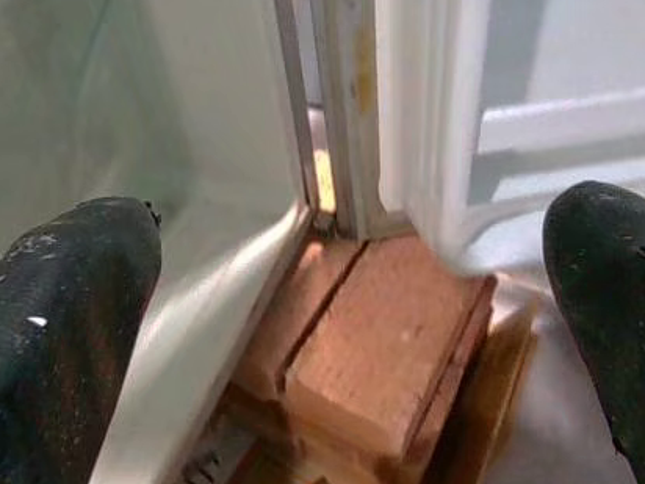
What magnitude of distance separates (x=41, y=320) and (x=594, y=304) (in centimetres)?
7.0

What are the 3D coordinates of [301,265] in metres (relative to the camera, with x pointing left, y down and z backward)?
(0.016, 0.017, -0.476)

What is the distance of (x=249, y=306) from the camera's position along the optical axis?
1.337 feet

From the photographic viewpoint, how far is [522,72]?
34.0 cm

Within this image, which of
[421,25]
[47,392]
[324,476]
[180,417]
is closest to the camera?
[47,392]

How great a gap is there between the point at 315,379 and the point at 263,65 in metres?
0.21

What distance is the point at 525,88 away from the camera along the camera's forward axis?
1.114 feet

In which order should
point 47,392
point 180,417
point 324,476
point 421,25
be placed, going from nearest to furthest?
point 47,392
point 421,25
point 180,417
point 324,476

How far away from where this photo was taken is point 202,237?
0.43m

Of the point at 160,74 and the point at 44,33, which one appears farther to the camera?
the point at 160,74

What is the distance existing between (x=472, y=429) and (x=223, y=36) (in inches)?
15.52

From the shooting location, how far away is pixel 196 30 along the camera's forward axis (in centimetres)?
36.2

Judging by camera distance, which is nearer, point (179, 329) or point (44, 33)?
point (44, 33)

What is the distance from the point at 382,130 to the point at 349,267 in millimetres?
130

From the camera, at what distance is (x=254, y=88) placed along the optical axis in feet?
1.27

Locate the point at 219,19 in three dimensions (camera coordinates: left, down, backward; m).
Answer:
(0.058, -0.125, -0.350)

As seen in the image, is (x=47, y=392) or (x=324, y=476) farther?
(x=324, y=476)

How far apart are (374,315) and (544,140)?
19.6cm

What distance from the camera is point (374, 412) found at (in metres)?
0.42

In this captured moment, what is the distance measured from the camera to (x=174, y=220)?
43.8 centimetres

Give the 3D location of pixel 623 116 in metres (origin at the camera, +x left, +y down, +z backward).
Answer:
(-0.141, -0.059, -0.297)

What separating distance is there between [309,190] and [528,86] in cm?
17.1

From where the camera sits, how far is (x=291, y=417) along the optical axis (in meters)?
0.50
